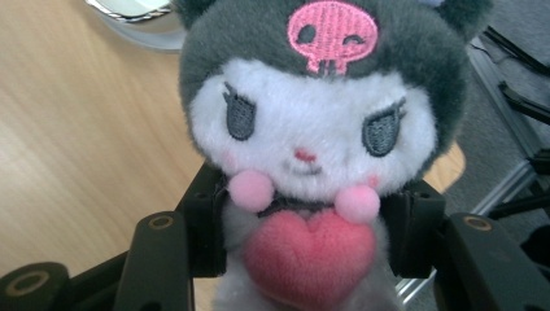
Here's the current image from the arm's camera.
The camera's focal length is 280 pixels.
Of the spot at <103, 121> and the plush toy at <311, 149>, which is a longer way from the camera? the spot at <103, 121>
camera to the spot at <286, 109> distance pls around 0.065 metres
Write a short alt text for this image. Plush character held by a black gripper
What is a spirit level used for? It is used to check whether a surface is perfectly horizontal or vertical.
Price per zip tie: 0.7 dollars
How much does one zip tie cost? One zip tie costs 0.7 dollars.
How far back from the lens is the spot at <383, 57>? around 0.062 metres
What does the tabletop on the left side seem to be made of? It seems to be made of light wood or a wood-look laminate.
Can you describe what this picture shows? A dark grey and white plush character with a pink skull on its forehead and a pink heart on its front sits between black gripper jaws, with a light wood-look table and a grey floor behind it.
